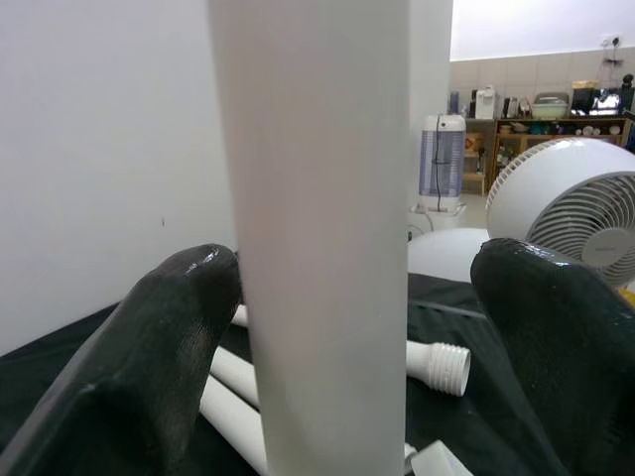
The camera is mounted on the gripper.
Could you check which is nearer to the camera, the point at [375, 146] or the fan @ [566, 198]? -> point at [375, 146]
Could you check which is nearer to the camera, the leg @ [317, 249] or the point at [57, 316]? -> leg @ [317, 249]
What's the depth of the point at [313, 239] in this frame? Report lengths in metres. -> 0.074
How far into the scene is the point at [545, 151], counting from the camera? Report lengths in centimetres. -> 53.3
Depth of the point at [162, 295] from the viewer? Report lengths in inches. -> 2.7
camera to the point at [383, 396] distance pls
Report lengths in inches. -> 3.4
